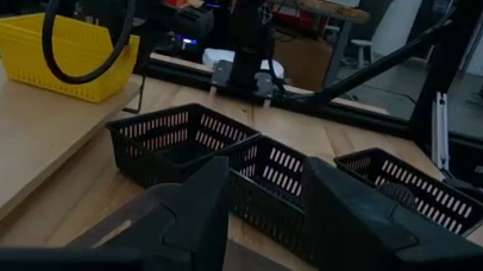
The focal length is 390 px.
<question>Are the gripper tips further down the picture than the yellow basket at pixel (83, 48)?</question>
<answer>Yes.</answer>
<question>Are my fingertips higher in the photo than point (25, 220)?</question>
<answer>Yes.</answer>
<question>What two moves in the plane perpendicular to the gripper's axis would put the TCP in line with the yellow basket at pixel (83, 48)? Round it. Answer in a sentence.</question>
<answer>The sideways and vertical offset from the gripper's axis to the yellow basket at pixel (83, 48) is 20 centimetres left and 4 centimetres down.</answer>
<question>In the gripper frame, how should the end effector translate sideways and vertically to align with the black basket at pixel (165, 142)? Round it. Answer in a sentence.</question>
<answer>The sideways and vertical offset from the gripper's axis to the black basket at pixel (165, 142) is 10 centimetres left and 16 centimetres down.</answer>
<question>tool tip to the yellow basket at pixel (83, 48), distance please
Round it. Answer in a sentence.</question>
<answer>The gap between the jaw tips and the yellow basket at pixel (83, 48) is about 44 centimetres.</answer>
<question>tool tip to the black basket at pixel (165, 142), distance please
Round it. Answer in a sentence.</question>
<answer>The gap between the jaw tips and the black basket at pixel (165, 142) is about 41 centimetres.</answer>
